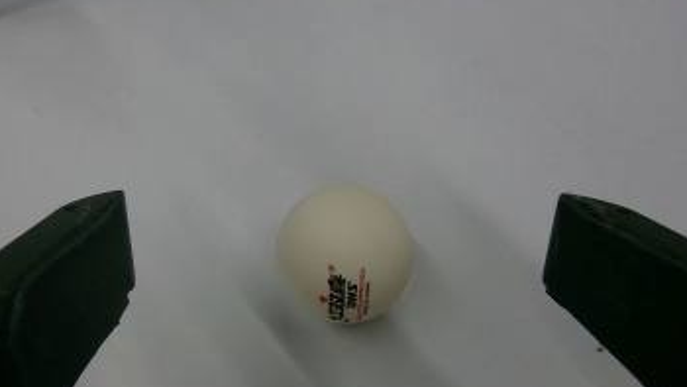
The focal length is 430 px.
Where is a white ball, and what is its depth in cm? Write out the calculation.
Pixel: (344, 252)
Edges: (298, 204), (394, 300)
Size in pixels = sqrt((394 - 298)^2 + (300 - 204)^2) = 136 px
True size ≈ 3.7 cm
Distance from the camera = focal length * true size / size in pixels = 430 * 3.7 / 136 = 11.7 cm
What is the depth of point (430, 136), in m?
0.171
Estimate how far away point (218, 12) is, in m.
0.204
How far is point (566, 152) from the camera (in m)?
0.169
